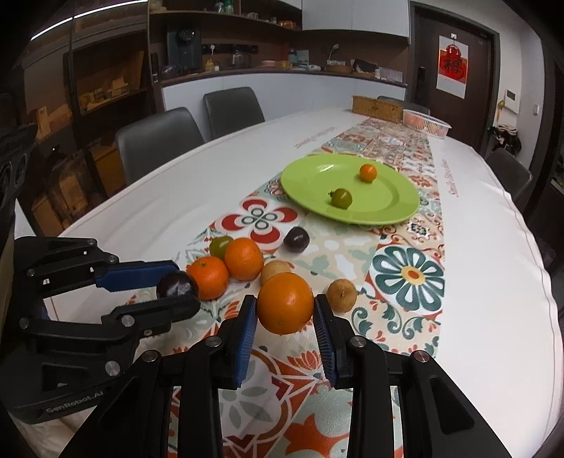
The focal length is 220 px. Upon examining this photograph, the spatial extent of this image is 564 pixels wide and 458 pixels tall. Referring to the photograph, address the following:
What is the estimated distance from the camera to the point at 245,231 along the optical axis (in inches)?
10.25

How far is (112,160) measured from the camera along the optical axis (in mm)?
738

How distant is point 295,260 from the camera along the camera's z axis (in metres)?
0.225

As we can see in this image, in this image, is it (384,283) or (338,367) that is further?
(384,283)

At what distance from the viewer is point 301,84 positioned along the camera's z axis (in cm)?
152.9

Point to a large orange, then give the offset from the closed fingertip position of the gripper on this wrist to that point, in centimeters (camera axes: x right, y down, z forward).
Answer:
[284,303], offset (-0.1, -0.6, -2.3)

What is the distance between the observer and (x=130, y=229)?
272mm

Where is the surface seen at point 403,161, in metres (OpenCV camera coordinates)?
(0.287, -0.196, 0.445)

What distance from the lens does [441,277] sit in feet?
0.654

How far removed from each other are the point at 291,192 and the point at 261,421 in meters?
0.259

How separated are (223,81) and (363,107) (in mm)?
781

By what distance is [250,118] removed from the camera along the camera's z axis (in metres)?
1.106

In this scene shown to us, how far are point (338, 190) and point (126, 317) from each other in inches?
10.39

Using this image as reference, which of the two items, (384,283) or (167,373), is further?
(384,283)

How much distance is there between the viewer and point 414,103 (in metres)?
1.634

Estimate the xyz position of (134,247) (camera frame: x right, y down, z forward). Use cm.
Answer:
(-20.5, 0.7, 24.4)

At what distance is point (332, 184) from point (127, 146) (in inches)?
31.86

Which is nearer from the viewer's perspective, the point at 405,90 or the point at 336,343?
the point at 336,343
